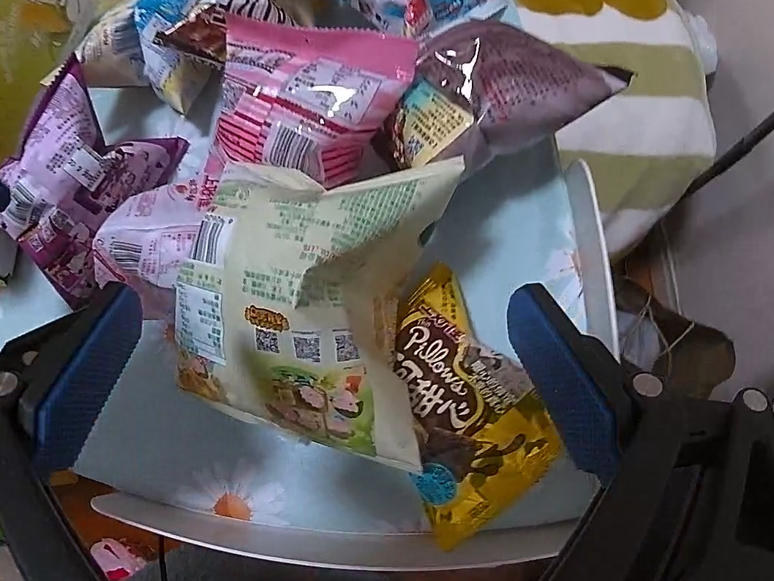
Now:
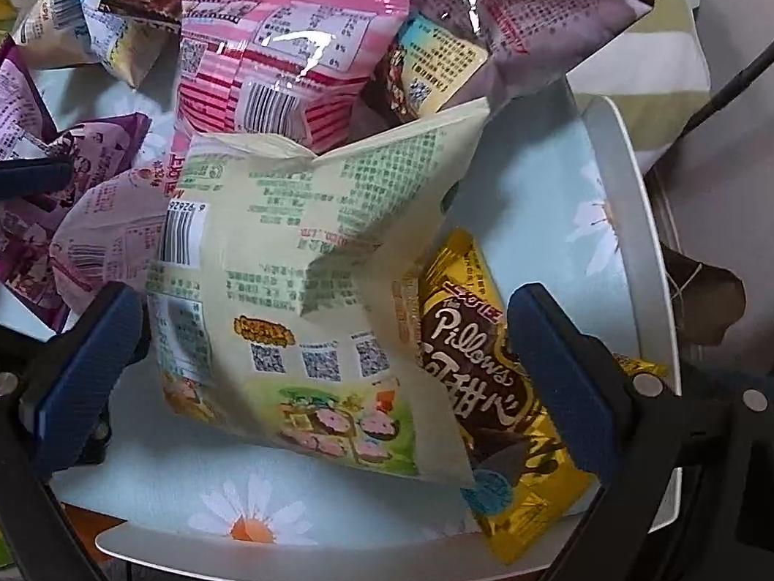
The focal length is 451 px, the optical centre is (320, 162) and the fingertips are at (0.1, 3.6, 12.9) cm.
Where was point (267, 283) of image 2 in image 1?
[274, 282]
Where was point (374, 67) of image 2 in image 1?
[382, 121]
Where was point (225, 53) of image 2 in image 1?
[260, 97]
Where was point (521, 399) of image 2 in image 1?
[472, 407]
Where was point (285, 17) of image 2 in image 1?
[312, 73]
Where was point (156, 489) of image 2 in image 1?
[152, 463]
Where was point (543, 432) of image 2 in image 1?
[489, 438]
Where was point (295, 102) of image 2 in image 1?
[313, 145]
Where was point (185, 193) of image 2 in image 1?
[218, 209]
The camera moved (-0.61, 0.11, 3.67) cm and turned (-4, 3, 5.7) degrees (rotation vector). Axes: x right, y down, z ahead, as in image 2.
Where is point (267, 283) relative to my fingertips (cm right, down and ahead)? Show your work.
Match in image 1: (274, 282)
Lens distortion: small
With the camera's turn undone = (274, 282) rotated by (4, -3, -5.7) degrees = (261, 255)
Parallax in y = 255 - 283 = -28 px
Pixels from centre = 255 - 162 = 93 px
Depth = (focal length × move down - pixels from centre × move ahead) / parallax = (451 × 0.11 - 93 × 3.67) / (-28) = (49.61 - 341.31) / (-28) = -291.7 / (-28) = 10.4 cm
Right of the camera = (x - centre x) × depth / focal length = (267 - 320) × 10.4 / 451 = -1.2 cm
Down from the camera = (y - centre y) × depth / focal length = (283 - 162) × 10.4 / 451 = 2.8 cm
From the fingertips = (right, down, depth) - fingertips = (-1.2, 2.8, 10.4) - (0.1, 3.6, 12.9) = (-1.3, -0.8, -2.5) cm
Between the fingers? maybe
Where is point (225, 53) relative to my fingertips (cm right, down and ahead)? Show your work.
Match in image 1: (260, 97)
Lens distortion: too large to triangulate
Depth by eye ≈ 17.2 cm
Right of the camera ≈ -3.8 cm
Down from the camera ≈ -4.3 cm
From the fingertips = (right, down, depth) - fingertips = (-3.8, -4.3, 17.2) - (0.1, 3.6, 12.9) = (-3.9, -7.9, 4.3) cm
Between the fingers? no
